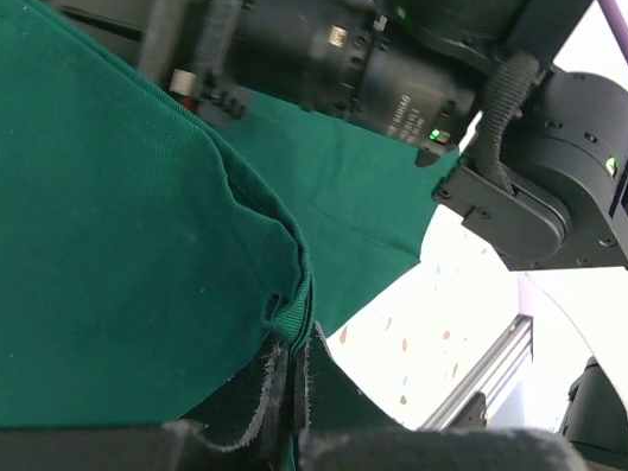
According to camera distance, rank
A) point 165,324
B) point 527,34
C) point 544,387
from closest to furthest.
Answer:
point 527,34
point 165,324
point 544,387

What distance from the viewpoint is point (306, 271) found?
145 millimetres

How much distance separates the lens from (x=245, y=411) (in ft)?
0.255

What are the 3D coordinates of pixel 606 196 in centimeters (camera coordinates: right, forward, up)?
(11.3, 17.5, 1.5)

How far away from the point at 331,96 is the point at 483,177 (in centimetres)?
7.4

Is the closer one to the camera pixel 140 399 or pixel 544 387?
pixel 140 399

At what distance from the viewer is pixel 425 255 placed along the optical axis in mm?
540

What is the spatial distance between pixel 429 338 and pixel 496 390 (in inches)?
10.20

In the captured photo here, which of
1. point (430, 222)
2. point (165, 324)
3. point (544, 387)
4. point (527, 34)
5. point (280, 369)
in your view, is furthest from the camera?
point (544, 387)

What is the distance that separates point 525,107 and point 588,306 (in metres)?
0.112

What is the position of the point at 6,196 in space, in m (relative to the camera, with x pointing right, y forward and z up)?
(-0.121, 0.184, 0.015)

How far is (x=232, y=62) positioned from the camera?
0.206 metres

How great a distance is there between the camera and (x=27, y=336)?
195 millimetres

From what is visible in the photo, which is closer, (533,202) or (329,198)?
(533,202)

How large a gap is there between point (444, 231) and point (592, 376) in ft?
0.818

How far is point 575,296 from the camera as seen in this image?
0.762 feet

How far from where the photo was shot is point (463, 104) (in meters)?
0.193

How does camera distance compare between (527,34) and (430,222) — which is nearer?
(527,34)

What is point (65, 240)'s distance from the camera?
19.1 centimetres

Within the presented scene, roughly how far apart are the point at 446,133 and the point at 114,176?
0.140m

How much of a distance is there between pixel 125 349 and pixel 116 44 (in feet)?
0.425

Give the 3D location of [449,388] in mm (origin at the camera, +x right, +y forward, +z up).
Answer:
(187, 628, -212)

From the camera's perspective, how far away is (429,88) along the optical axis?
0.629 ft
